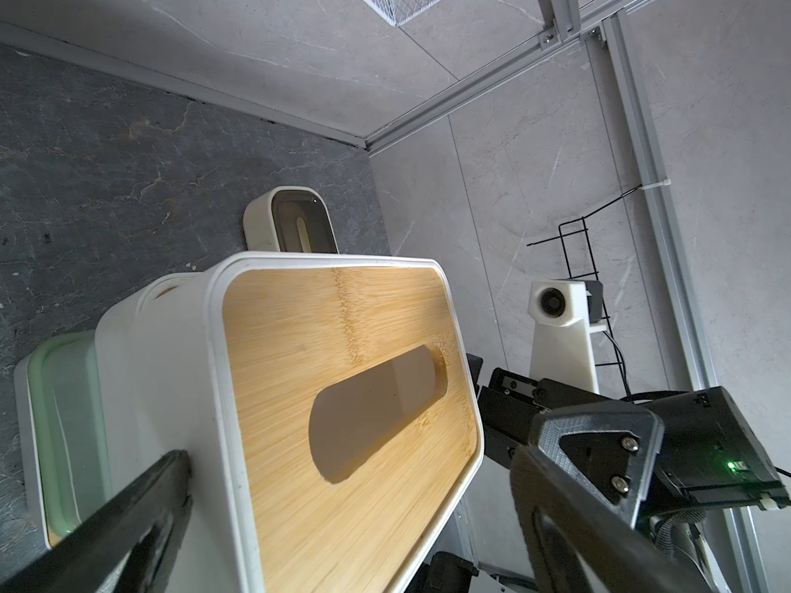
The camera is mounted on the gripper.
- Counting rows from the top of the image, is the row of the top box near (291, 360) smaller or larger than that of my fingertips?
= smaller
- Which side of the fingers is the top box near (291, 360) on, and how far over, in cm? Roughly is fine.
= 2 to the left
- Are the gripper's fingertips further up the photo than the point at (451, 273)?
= no
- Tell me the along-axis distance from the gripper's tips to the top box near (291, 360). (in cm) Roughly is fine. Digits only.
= 3
